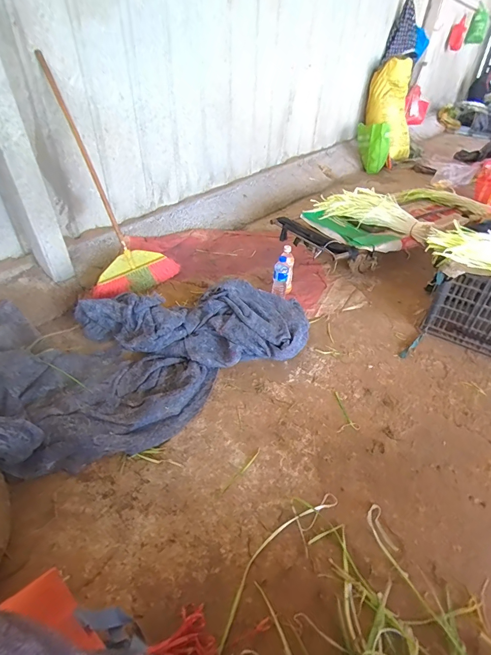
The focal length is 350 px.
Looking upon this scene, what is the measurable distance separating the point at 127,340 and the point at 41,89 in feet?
3.516

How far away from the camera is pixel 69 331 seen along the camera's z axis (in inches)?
52.94

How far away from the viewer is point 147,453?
0.949m

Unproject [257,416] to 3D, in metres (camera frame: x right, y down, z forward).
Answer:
(0.038, 0.272, 1.069)

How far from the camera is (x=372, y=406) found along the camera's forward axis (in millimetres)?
1110

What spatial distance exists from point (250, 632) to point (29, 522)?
1.818ft

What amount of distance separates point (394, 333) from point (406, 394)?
325mm

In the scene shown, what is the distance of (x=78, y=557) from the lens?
0.761m

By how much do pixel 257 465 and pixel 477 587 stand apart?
1.748 ft

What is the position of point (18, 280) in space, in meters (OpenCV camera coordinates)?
(-0.934, -0.191, 1.430)

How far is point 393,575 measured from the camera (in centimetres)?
74.1

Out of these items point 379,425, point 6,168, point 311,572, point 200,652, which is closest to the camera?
point 200,652

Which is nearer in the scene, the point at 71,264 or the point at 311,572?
the point at 311,572

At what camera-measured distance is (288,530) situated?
816 millimetres

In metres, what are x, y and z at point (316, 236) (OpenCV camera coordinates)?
(0.345, -0.438, 1.684)

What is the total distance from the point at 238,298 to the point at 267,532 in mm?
821

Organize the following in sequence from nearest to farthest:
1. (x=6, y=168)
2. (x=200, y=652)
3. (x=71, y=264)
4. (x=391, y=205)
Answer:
1. (x=200, y=652)
2. (x=6, y=168)
3. (x=71, y=264)
4. (x=391, y=205)

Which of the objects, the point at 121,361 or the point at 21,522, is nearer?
the point at 21,522

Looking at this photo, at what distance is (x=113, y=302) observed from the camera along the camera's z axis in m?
1.302

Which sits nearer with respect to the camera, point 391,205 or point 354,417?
point 354,417

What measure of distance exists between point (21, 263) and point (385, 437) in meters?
1.512

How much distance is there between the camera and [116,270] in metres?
1.459

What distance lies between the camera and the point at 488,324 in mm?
1280
